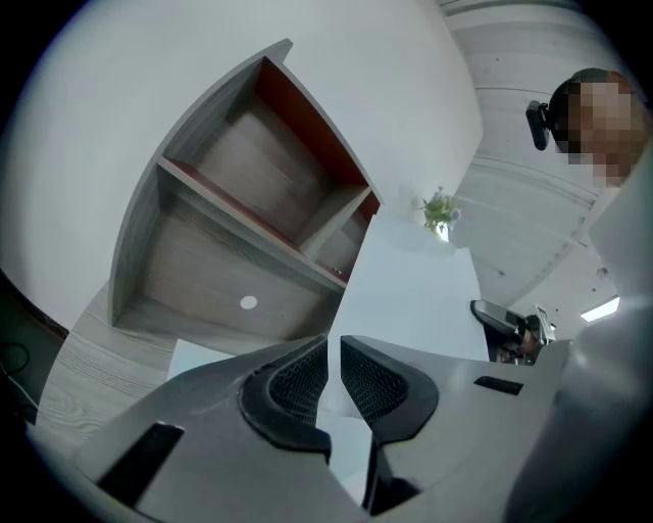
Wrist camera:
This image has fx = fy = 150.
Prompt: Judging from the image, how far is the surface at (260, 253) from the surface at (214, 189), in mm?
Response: 189 mm

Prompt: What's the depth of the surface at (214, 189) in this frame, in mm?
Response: 228 mm

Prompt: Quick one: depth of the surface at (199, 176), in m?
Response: 0.231 m

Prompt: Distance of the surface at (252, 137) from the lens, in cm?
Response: 25.2 cm

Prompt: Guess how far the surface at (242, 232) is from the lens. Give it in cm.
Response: 32.3 cm

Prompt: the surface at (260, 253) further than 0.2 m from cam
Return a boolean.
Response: True

